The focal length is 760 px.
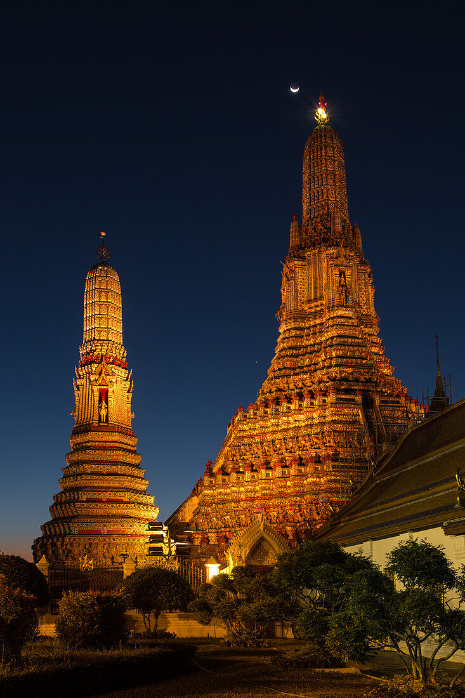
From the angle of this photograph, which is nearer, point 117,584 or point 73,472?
point 117,584

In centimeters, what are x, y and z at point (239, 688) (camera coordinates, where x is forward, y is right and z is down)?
(1794, 17, 805)

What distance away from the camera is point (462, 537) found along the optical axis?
18422 millimetres

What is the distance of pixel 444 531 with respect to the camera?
18.4m

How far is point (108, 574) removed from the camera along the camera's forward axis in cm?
4438

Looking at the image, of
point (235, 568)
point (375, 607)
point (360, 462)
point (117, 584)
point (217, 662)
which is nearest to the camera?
point (375, 607)

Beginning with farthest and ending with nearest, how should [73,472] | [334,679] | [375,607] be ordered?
[73,472] > [334,679] > [375,607]

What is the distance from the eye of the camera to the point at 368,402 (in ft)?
189

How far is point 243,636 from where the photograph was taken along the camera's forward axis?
1061 inches

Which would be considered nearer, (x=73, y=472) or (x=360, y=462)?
(x=360, y=462)

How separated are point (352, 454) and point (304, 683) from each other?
33.6 m

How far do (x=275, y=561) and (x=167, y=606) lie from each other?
605 cm

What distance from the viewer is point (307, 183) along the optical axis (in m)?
74.7

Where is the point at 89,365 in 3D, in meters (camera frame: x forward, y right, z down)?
(66.69, -12.66, 1.48)

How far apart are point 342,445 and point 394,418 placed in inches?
195

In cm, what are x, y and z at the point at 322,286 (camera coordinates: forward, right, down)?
(6944, 828, -574)

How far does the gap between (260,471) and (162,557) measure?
377 inches

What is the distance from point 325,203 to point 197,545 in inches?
1526

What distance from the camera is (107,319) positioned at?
6944 centimetres

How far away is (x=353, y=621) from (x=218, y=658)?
26.1 ft

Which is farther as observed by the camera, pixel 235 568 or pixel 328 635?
pixel 235 568

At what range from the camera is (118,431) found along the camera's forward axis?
65188 mm

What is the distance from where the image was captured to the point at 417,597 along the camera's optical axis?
15.1 metres
